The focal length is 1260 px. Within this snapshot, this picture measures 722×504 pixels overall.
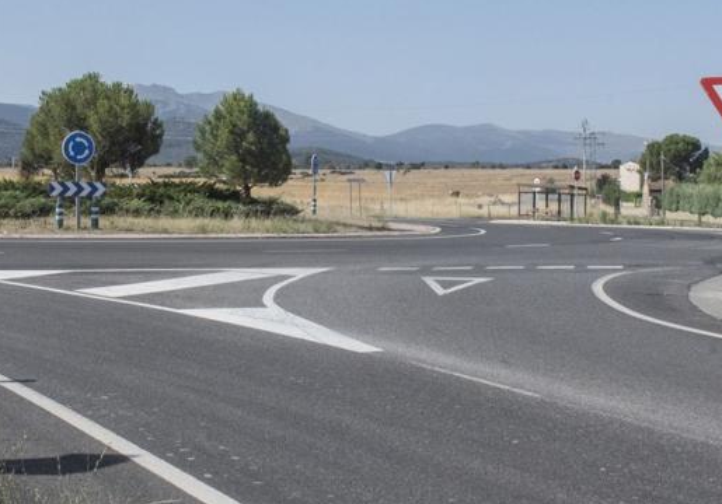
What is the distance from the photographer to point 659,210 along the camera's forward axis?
67.7 m

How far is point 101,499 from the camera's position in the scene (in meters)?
5.91

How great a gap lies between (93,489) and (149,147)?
4727cm

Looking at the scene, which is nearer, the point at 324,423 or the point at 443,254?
the point at 324,423

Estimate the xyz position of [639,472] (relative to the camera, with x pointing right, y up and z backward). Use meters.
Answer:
(1.37, -1.08, -6.64)

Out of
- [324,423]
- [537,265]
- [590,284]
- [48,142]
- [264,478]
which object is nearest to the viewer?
[264,478]

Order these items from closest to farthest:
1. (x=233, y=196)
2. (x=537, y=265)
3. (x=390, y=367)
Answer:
(x=390, y=367), (x=537, y=265), (x=233, y=196)

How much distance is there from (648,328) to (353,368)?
4.18m

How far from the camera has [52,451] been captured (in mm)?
6831

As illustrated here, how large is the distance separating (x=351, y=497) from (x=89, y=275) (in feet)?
40.7

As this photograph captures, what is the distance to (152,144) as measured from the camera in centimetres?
5226

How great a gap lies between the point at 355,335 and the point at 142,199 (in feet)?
89.2

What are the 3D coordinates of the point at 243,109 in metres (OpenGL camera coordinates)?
(-5.04, 6.09, -53.86)

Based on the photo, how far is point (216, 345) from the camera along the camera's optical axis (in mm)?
10959

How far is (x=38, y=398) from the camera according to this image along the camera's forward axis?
328 inches

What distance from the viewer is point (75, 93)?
175ft

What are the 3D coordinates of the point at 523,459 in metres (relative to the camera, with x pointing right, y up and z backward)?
(0.83, -1.08, -6.90)

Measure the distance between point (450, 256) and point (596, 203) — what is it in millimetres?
52350

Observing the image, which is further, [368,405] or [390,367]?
[390,367]

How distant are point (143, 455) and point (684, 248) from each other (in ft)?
84.1

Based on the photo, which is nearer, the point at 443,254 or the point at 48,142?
the point at 443,254

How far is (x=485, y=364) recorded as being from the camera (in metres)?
10.2

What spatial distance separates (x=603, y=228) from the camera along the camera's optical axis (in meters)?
45.0
